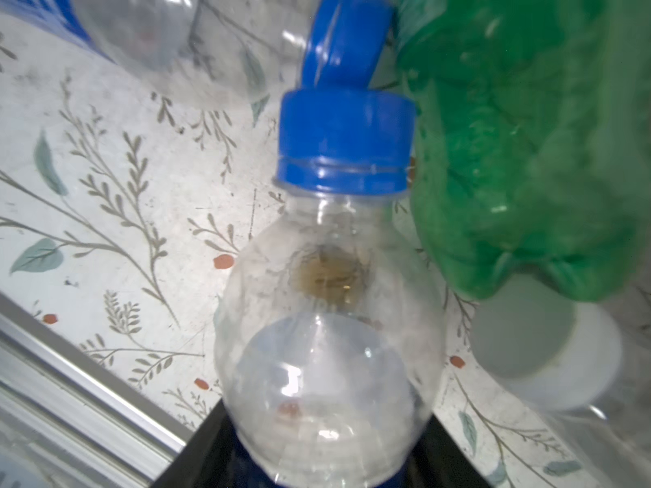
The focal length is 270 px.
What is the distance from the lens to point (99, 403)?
162 millimetres

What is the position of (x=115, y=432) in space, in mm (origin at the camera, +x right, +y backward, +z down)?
(-128, -167, 107)

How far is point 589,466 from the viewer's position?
9.2cm

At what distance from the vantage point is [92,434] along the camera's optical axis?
0.552ft

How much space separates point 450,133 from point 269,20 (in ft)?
0.278

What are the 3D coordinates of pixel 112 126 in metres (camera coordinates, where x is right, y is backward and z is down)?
(-0.094, -0.119, -0.049)

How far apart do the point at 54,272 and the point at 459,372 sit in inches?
8.43

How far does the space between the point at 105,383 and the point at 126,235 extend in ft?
0.290

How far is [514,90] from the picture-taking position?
6.2 cm

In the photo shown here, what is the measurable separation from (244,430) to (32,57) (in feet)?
0.538

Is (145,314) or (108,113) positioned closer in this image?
(108,113)

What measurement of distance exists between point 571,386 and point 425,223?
60 mm

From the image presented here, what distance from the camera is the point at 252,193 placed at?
0.123 meters

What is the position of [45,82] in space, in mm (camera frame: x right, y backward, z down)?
(-121, -115, -66)

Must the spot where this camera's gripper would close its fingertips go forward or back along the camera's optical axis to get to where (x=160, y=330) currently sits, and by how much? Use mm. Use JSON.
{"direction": "forward", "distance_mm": 50}

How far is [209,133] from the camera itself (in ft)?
0.385

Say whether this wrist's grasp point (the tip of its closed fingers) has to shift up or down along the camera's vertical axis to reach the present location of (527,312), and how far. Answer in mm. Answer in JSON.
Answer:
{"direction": "up", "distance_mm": 28}

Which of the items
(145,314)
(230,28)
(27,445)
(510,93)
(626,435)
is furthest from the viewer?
(27,445)

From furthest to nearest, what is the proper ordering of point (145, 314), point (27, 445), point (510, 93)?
1. point (27, 445)
2. point (145, 314)
3. point (510, 93)

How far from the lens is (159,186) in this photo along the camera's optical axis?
0.409ft

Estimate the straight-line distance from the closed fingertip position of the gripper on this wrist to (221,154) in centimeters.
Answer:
9.9

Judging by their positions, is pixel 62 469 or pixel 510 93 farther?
pixel 62 469

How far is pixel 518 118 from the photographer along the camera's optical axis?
0.206 feet

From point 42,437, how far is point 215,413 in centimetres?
18.5

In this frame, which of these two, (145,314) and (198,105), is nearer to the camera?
(198,105)

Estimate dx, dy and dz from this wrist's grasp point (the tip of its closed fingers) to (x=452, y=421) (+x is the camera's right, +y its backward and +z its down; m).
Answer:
(0.071, -0.055, 0.041)

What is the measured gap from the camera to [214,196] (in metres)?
0.125
